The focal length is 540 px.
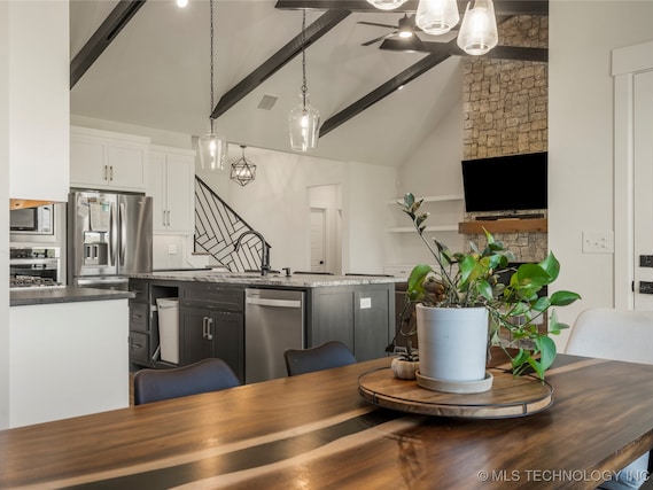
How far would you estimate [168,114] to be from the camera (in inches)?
267

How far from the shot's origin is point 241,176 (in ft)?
30.3

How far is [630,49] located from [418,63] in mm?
4480

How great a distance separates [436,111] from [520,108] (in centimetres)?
162

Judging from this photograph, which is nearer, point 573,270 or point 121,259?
point 573,270

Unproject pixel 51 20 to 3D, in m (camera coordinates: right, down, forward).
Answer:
(-1.46, -1.19, 2.86)

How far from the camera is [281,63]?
646 cm

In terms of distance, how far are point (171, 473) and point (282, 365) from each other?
9.55ft

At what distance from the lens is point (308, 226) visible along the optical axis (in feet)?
31.9

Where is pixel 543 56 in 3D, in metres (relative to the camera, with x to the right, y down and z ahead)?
(2.53, -2.19, 6.36)

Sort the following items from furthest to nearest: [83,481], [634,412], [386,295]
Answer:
[386,295] > [634,412] > [83,481]

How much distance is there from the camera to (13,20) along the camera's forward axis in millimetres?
2733

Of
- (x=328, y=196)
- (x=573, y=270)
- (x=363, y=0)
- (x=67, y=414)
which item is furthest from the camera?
(x=328, y=196)

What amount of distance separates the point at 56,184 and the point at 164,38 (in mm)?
3352

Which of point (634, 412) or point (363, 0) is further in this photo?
point (363, 0)

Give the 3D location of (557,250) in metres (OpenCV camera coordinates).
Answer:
(1.47, 0.04, 3.47)

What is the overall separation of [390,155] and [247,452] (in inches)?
333

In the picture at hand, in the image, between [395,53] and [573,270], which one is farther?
[395,53]

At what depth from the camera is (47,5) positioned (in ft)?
9.35

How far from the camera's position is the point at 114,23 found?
5024 millimetres

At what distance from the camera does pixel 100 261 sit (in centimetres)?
558

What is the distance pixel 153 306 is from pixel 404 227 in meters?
5.22

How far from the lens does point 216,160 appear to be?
400cm
